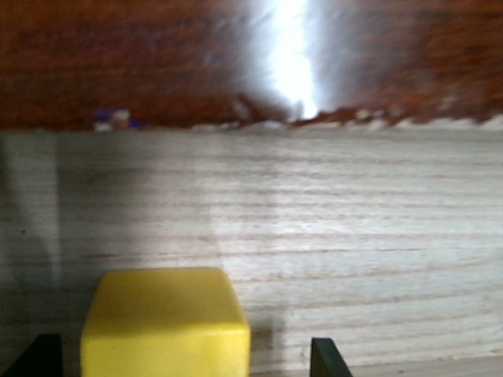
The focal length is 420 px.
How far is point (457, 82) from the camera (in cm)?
7.7
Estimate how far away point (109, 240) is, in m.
0.163
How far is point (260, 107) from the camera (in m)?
0.073
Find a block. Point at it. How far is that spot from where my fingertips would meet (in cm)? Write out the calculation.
Where the fingertips would meet: pixel (190, 348), depth ≈ 16.4 cm
Block: pixel (165, 334), depth ≈ 12.1 cm
Forward = object depth - fingertip depth = 12.1 - 16.4 = -4.3 cm
Right of the fingertips ≈ -0.4 cm
Down from the fingertips ≈ -1.9 cm
Total distance = √(forward² + right² + down²) = √((-4.3)² + (-0.4)² + (-1.9)²) = 4.7 cm
